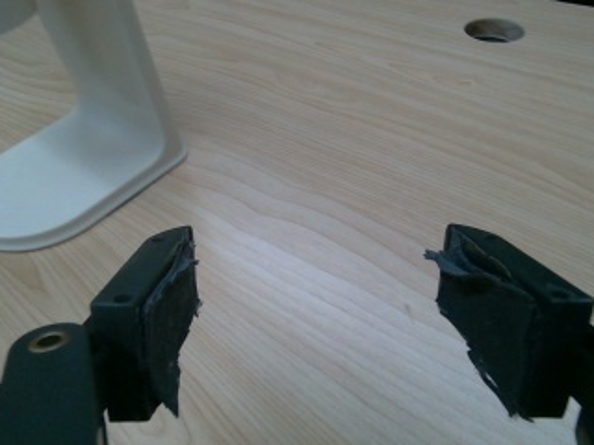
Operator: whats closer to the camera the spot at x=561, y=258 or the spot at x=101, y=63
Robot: spot at x=561, y=258
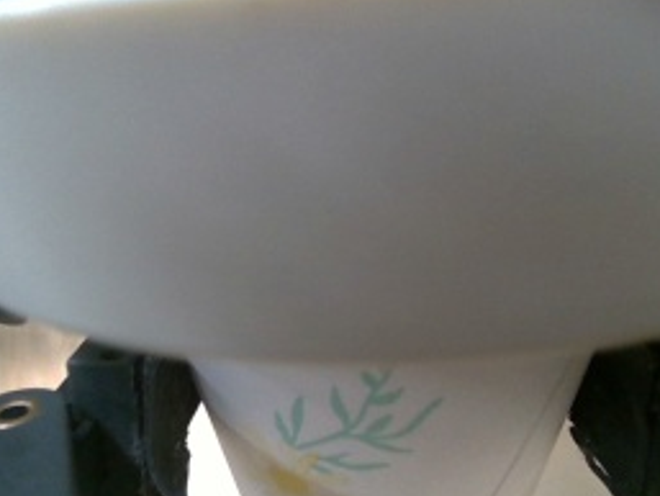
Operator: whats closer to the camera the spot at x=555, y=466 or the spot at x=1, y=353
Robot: spot at x=555, y=466
